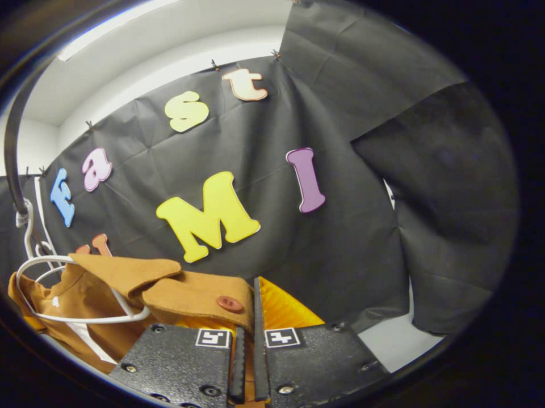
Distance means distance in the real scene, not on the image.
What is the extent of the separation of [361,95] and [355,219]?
2.020ft

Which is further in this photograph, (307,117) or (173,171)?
(307,117)

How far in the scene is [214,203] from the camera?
70.0 centimetres

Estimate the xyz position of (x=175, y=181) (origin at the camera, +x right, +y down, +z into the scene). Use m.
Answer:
(-0.398, -0.111, 0.667)

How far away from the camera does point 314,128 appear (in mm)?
784

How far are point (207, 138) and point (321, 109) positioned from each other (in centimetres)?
57.5

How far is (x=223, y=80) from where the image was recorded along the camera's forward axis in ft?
2.460

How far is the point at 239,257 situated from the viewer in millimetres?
713

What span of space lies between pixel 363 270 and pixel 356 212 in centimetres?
35.1

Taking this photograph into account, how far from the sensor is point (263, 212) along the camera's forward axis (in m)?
0.738

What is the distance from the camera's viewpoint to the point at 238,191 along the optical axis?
72.8cm

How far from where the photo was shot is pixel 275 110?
0.773 m

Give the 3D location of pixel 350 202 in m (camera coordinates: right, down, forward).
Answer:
(0.356, -0.009, 0.773)

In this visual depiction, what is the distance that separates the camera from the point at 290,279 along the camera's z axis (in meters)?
0.766

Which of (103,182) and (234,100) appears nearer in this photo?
(103,182)

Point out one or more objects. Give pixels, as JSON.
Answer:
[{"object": "brown button", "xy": [226, 304]}, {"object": "hanger", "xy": [53, 266]}]

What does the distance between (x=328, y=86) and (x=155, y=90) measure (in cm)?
88.5
